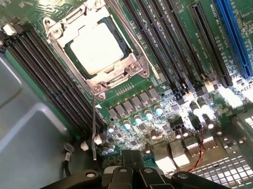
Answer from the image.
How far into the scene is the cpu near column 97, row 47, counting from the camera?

About 19.4 centimeters.

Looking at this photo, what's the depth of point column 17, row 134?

About 18.1 centimeters.

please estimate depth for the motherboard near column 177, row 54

About 20.1 centimeters.

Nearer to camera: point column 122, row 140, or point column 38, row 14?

Point column 38, row 14.

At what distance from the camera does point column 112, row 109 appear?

About 22.5 centimeters.

